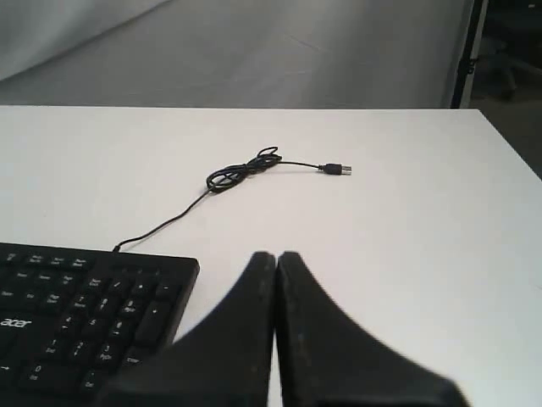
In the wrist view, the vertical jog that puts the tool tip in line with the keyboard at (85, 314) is 11 centimetres down.
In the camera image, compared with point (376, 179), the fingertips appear lower.
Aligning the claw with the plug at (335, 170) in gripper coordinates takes 8 centimetres right and 8 centimetres down.
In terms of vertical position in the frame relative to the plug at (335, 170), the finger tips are further down.
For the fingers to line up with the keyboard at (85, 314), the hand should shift 13 centimetres left.
